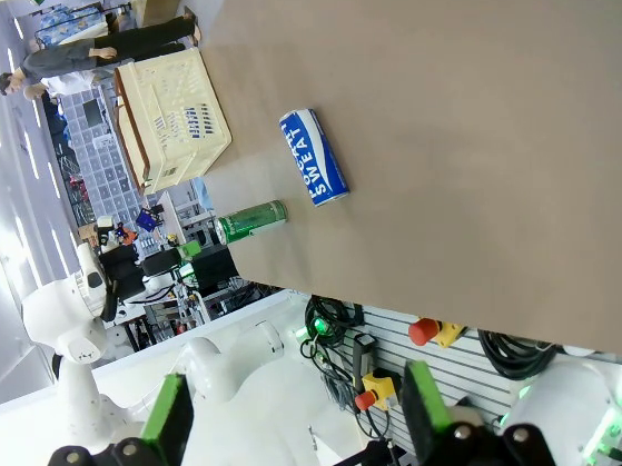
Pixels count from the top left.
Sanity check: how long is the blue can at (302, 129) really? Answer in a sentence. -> The estimate for the length of the blue can at (302, 129) is 5.0 in.
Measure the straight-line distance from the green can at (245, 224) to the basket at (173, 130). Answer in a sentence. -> Taking depth into account, the green can at (245, 224) and the basket at (173, 130) are 10.4 in apart.
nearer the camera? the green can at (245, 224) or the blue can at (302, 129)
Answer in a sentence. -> Between the green can at (245, 224) and the blue can at (302, 129), the one closer to the camera is the blue can.
